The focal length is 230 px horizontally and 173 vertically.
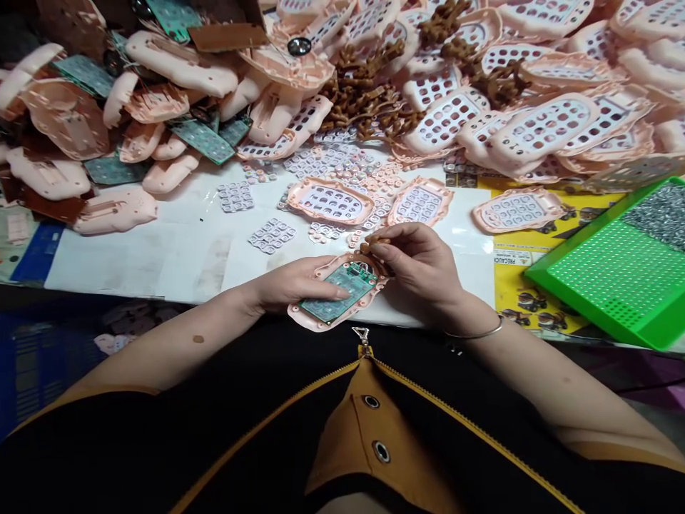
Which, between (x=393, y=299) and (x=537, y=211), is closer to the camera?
(x=393, y=299)

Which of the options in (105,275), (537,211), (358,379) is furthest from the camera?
(537,211)

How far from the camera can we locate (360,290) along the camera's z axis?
0.243 m

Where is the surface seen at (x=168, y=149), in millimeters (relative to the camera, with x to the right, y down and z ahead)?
(-220, -179, 257)

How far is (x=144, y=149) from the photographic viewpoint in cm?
24.1

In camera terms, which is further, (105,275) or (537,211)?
(537,211)

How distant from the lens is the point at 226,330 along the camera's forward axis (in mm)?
221

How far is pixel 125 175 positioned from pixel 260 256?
0.249 meters

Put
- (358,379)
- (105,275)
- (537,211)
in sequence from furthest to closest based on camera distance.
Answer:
(537,211)
(105,275)
(358,379)

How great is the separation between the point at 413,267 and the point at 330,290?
0.084 meters

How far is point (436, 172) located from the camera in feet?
1.135

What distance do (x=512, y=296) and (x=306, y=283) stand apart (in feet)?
0.888

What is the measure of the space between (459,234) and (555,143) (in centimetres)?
16.3

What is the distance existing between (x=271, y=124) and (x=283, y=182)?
92 mm

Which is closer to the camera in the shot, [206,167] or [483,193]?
[206,167]

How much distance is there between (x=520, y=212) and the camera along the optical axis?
34.4 centimetres

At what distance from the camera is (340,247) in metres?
0.302

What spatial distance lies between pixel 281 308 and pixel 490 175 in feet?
1.224

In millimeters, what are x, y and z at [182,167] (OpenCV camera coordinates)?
(-213, -158, 273)

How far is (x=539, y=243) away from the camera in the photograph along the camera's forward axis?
0.347 meters

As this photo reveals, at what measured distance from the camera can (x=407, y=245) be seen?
26.4 centimetres

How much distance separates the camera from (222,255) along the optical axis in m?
0.283

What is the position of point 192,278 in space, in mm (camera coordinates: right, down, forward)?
(-198, 38, 273)
